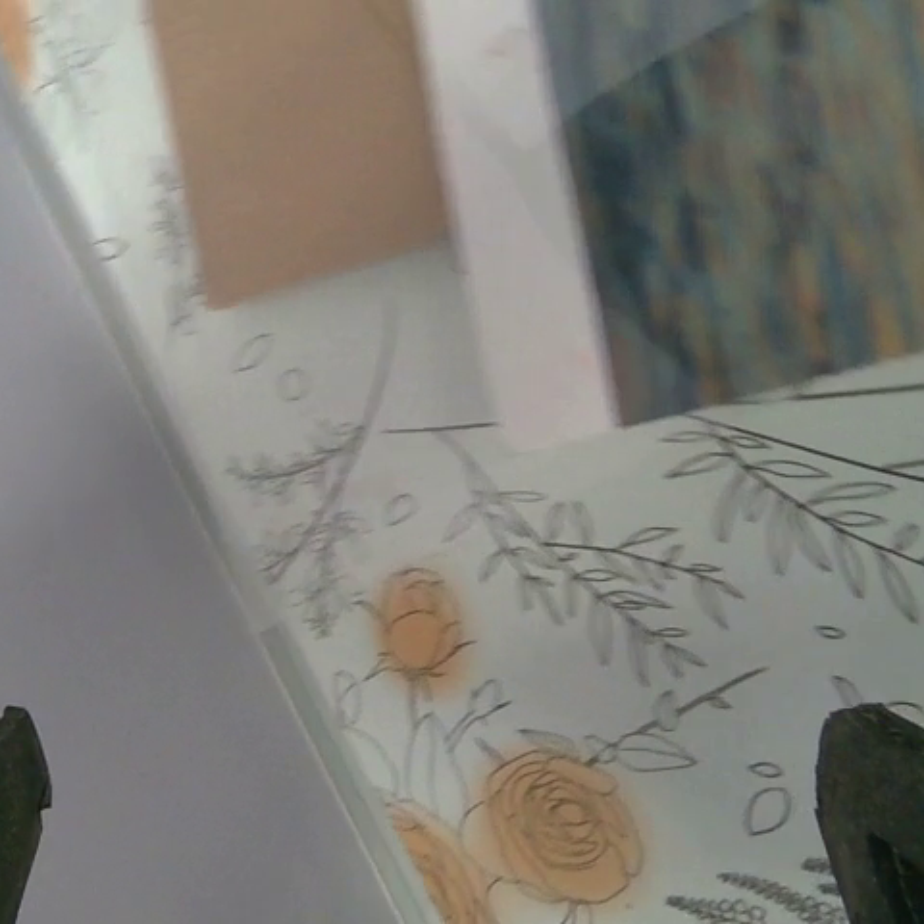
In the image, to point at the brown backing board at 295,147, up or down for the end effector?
up
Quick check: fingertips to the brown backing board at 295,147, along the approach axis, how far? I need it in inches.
2.9
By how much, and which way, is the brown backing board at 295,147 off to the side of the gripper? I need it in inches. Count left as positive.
0.9
